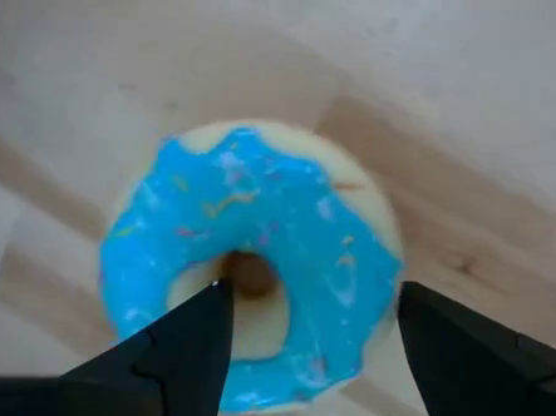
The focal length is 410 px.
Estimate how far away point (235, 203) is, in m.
0.096
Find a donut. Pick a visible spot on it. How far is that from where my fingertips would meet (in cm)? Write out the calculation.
Where the fingertips would meet: at (318, 297), depth: about 10.9 cm
Donut: at (257, 208), depth: about 9.6 cm
Ahead = object depth - fingertip depth = 9.6 - 10.9 = -1.3 cm
Right of the fingertips: about -1.5 cm
Down from the fingertips: about -2.3 cm
Straight-line distance = sqrt(ahead^2 + right^2 + down^2) = sqrt((-1.3)^2 + (-1.5)^2 + (-2.3)^2) = 3.0 cm
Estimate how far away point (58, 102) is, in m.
0.125
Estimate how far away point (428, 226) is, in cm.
11.8
